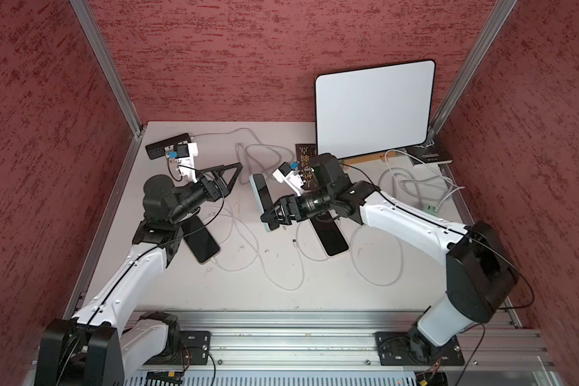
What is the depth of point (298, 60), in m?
1.041
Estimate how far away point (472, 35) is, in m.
0.974
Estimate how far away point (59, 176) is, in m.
0.821
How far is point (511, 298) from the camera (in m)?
0.874
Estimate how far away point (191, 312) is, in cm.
82.5
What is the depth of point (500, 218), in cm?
91.3
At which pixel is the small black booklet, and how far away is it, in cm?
(433, 152), 115.1 cm
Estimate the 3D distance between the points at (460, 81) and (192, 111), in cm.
97.6
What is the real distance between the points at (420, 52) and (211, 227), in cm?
87.9
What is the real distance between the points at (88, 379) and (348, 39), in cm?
99.1
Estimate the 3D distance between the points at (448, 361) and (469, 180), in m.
0.577
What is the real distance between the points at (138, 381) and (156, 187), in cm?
47.8
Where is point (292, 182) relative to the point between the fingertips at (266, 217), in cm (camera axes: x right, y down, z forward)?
6.3, -9.1, -2.4
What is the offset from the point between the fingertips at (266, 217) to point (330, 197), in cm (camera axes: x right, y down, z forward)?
14.0, -6.4, -10.7
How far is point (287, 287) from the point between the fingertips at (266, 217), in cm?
22.1
